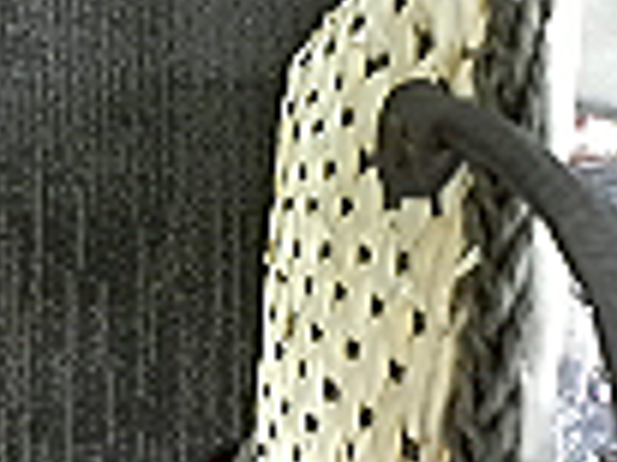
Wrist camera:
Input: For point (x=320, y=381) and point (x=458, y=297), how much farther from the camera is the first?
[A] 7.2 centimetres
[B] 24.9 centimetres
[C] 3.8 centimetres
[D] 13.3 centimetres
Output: A
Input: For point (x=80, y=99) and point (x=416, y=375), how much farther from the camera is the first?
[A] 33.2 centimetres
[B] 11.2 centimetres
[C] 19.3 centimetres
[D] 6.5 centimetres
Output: B
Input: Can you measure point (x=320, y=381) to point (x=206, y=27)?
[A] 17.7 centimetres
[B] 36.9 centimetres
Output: A
